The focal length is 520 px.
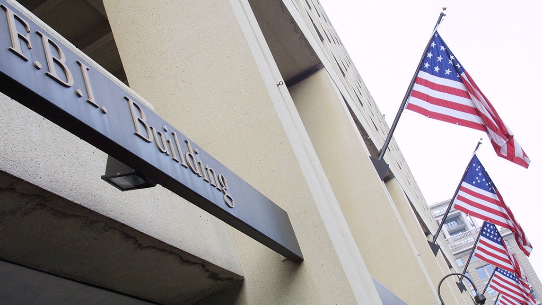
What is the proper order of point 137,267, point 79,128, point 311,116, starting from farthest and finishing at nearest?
point 311,116 → point 137,267 → point 79,128

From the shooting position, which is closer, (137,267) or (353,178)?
(137,267)

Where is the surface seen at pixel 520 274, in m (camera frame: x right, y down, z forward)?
(9.87, 4.85, 20.54)

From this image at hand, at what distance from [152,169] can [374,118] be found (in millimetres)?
24019

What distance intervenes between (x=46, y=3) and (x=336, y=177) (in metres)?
6.57

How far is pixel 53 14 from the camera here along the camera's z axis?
9752 mm

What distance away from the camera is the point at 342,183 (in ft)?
36.2

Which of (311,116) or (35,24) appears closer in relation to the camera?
(35,24)

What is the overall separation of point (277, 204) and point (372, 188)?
6.43m

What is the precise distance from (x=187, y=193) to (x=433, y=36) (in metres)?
8.20

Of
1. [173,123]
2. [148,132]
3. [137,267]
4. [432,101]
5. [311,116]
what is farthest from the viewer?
[311,116]

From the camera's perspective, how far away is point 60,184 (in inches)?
117

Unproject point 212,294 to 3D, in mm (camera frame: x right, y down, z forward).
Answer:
(-542, 1305, 4766)

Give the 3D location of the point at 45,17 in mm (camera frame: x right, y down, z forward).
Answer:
(-4253, -2548, 9752)

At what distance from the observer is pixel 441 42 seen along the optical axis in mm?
10009

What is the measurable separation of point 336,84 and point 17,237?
1002 centimetres

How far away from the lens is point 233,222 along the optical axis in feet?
12.1

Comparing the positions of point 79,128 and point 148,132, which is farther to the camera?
point 148,132

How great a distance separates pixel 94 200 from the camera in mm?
3158

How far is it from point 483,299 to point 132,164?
11.0 metres

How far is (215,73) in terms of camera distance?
5.48 m

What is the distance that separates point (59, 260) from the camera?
127 inches

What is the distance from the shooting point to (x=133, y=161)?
276cm
